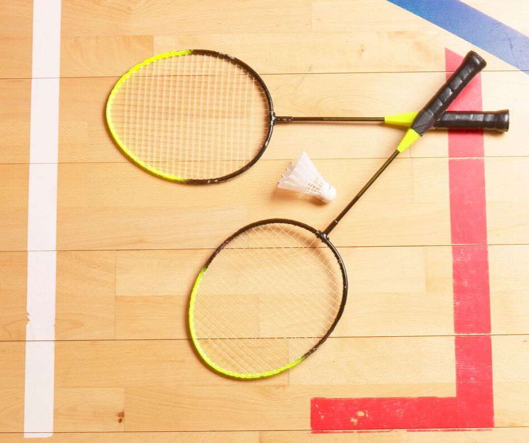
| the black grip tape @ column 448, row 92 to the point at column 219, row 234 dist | 0.43 m |
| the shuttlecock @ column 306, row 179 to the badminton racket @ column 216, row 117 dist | 0.18 m |
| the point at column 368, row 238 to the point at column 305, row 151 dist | 0.18 m |
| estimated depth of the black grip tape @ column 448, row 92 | 1.19 m |
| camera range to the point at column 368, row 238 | 1.23 m |
